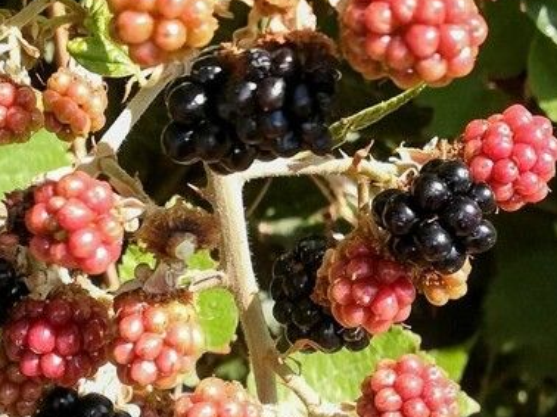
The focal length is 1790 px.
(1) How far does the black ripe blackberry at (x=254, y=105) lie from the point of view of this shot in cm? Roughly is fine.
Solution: 20 cm
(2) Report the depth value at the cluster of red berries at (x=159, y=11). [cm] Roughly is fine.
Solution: 19 cm
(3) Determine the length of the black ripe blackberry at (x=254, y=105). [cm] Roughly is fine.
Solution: 2 cm
